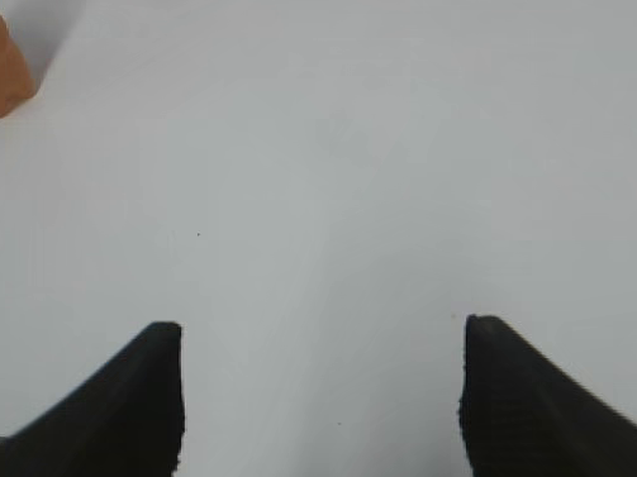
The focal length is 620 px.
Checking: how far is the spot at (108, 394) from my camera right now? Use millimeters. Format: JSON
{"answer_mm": 90}
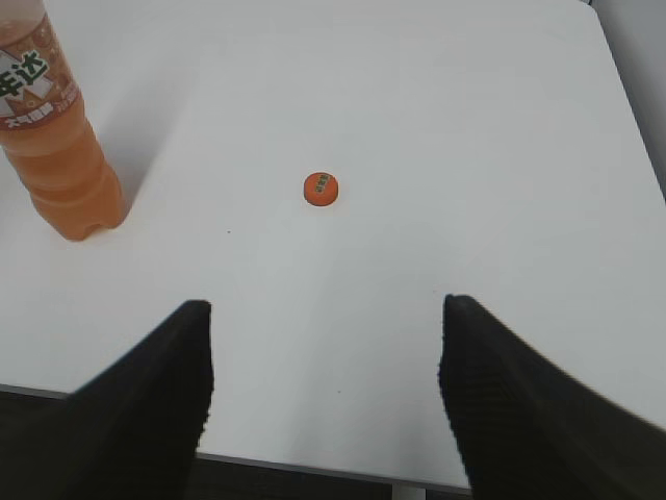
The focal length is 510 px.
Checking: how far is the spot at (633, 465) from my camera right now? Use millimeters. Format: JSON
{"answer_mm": 60}
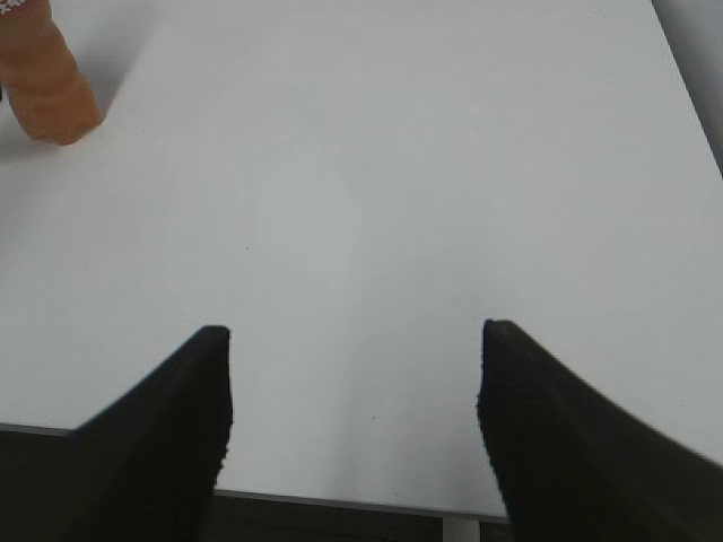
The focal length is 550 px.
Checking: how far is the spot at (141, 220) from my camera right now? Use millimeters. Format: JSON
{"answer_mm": 418}
